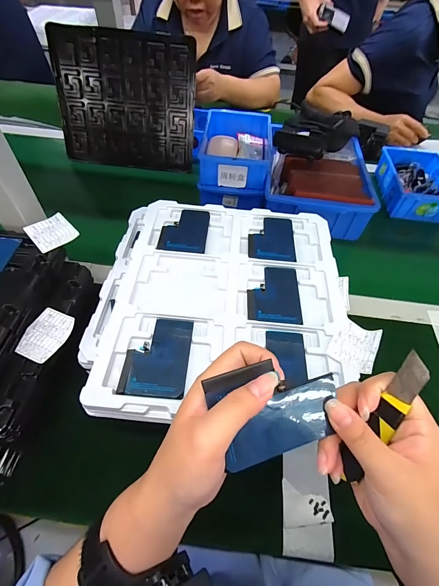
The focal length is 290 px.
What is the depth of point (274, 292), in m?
0.38
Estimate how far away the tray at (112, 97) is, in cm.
64.3
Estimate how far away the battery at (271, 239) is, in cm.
44.0
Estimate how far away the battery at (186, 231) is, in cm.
44.1
